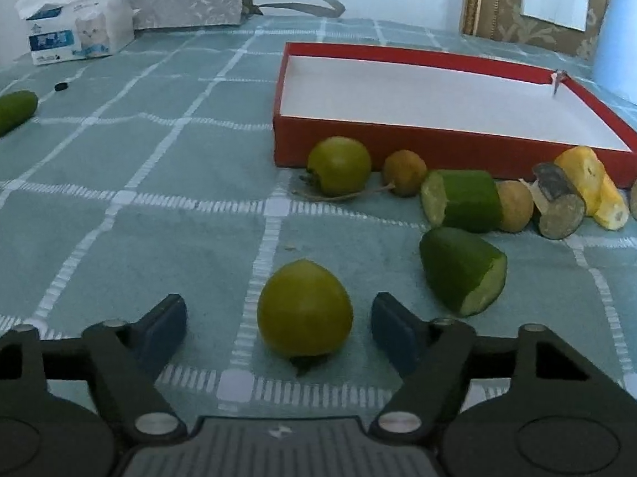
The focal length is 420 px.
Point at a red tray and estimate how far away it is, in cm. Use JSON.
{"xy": [394, 145], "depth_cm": 24.6}
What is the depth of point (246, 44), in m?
0.51
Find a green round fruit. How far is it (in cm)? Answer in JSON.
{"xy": [304, 309], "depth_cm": 13.7}
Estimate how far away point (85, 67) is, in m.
0.45
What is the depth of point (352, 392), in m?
0.14
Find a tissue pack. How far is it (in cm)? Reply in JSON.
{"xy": [79, 26], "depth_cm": 46.0}
